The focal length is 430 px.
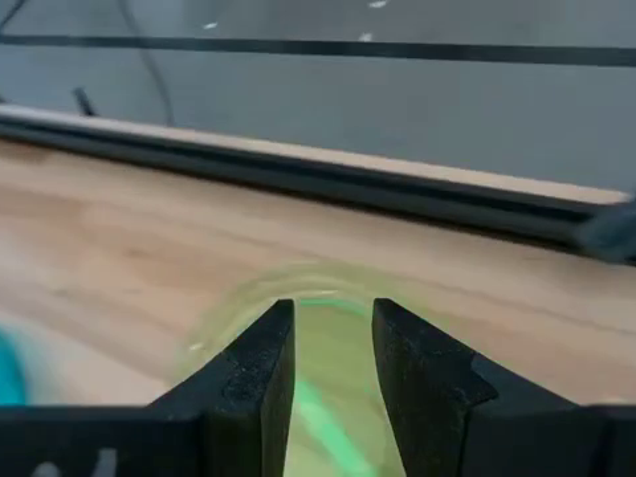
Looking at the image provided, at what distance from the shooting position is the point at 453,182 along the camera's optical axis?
0.813 ft

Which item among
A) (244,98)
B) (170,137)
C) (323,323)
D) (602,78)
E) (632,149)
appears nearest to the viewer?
(323,323)

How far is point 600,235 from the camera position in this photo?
0.196m

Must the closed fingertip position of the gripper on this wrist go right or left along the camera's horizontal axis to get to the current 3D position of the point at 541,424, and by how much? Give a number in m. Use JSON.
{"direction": "right", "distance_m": 0.018}

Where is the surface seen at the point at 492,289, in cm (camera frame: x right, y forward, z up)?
(9.0, 22.6, -2.6)

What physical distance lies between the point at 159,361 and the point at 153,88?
172.6 centimetres

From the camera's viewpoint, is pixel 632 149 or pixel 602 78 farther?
pixel 602 78

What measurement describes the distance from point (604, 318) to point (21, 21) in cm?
298.4

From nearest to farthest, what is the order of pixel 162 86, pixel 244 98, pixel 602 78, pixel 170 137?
pixel 170 137 < pixel 602 78 < pixel 244 98 < pixel 162 86

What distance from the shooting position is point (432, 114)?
1315mm

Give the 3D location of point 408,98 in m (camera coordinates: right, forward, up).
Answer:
(0.284, 1.365, 0.440)

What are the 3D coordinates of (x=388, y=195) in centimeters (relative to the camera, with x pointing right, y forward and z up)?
(4.1, 25.2, 2.5)

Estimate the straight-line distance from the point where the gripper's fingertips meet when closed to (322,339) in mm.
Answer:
128

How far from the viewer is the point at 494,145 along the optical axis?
1.216m

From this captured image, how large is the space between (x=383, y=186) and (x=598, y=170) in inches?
43.32

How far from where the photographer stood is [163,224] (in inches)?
11.74

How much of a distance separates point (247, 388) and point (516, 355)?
183 millimetres

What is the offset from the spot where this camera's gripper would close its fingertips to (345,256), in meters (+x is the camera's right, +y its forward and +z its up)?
(0.010, 0.144, 0.008)

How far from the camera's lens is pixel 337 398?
0.712 feet

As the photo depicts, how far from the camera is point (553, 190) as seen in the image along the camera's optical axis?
0.235 meters

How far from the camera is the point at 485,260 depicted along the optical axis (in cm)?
23.3

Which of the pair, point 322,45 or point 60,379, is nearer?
point 60,379

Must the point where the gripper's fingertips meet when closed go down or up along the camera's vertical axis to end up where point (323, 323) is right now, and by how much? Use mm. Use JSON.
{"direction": "down", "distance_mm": 28}

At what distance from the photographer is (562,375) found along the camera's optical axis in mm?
200

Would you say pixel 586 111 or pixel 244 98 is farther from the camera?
pixel 244 98

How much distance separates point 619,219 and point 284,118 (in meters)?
1.347

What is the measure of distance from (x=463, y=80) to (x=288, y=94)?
577 mm
